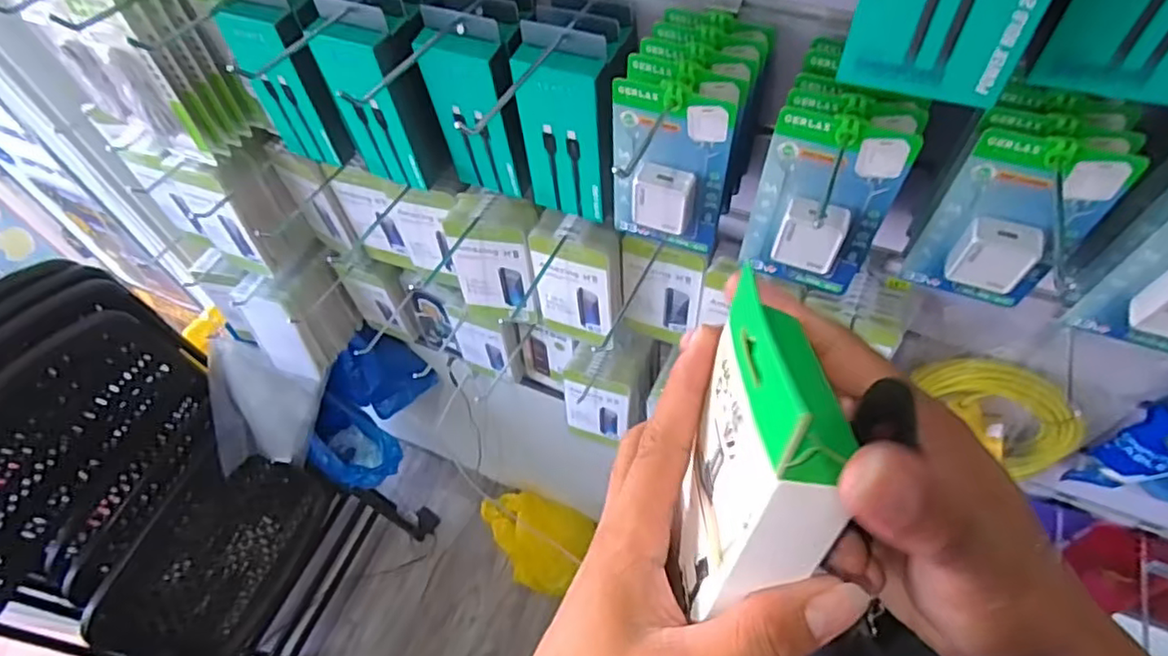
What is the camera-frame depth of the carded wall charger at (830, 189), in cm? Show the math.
Edges: (853, 115), (803, 285)
True size parallel to the image plane ≈ 12.1 cm
Size in pixels = sqrt((853 - 803)^2 + (285 - 115)^2) = 177 px
Focal length ≈ 630 px
Depth = focal length * true size / size in pixels = 630 * 12.1 / 177 = 43.1 cm
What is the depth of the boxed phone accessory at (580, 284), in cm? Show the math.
Edges: (576, 216), (577, 338)
True size parallel to the image plane ≈ 13.5 cm
Size in pixels = sqrt((577 - 576)^2 + (338 - 216)^2) = 122 px
Depth = focal length * true size / size in pixels = 630 * 13.5 / 122 = 69.7 cm
